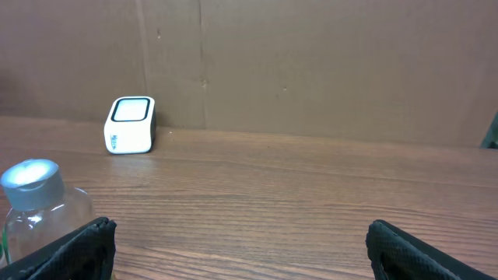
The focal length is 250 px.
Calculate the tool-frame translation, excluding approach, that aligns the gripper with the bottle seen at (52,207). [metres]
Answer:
Left 0.139 meters; down 0.047 meters.
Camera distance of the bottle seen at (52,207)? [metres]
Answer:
0.178 meters.
